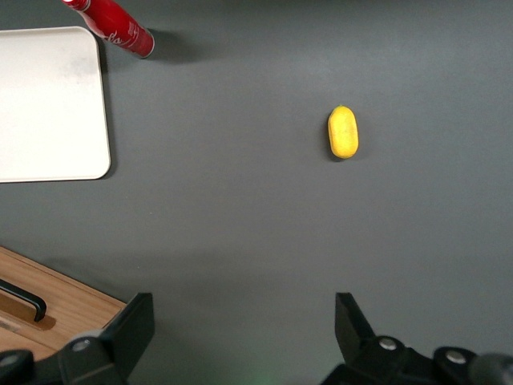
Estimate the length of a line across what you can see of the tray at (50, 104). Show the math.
Real size: about 26.7 cm
Edge pixels: (50, 28), (55, 179)
Size in the image = sqrt((55 - 50)^2 + (179 - 28)^2) = 151 px
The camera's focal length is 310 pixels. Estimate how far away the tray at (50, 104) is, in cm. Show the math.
Depth = focal length * real size / size in the image = 310 * 26.7 / 151 = 54.8 cm
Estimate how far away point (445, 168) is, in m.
0.551
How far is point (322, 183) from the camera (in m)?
0.561
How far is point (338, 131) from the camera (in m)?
0.511
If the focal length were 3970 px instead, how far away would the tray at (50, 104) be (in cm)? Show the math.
Depth = focal length * real size / size in the image = 3970 * 26.7 / 151 = 702.0 cm
